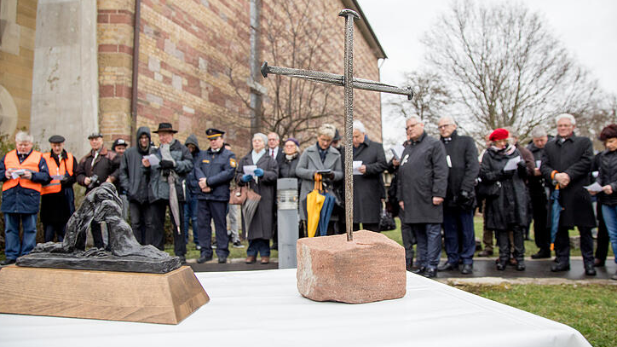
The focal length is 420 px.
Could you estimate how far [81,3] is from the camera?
8.71 m

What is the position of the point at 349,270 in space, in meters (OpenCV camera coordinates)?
(0.17, 0.41, 1.74)

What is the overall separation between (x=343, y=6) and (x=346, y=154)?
890 inches

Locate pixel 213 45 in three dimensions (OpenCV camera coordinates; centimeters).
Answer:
(-269, -362, 1190)

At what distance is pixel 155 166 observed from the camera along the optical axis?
6164mm

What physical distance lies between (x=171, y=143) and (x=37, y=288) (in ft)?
17.1

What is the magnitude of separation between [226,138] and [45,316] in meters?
11.1

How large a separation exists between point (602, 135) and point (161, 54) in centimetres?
890

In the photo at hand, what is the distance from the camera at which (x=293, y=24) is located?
43.7 ft

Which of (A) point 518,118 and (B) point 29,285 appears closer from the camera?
(B) point 29,285

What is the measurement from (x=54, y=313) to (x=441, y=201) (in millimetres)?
4289

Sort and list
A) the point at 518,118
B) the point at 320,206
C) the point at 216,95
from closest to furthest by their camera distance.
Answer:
the point at 320,206
the point at 216,95
the point at 518,118

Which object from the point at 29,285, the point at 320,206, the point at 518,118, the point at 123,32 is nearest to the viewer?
the point at 29,285

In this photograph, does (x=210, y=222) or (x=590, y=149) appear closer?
(x=590, y=149)

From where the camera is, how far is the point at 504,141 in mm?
5833

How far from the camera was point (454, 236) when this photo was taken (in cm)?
568

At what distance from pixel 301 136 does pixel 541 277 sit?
992 centimetres

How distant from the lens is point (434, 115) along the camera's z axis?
2040cm

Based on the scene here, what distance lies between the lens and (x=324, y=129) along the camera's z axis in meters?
5.39

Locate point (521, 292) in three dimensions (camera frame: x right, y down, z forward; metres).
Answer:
(2.21, 1.23, 4.29)

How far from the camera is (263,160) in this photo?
20.6ft

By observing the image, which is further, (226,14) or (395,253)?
(226,14)

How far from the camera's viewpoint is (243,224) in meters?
6.10
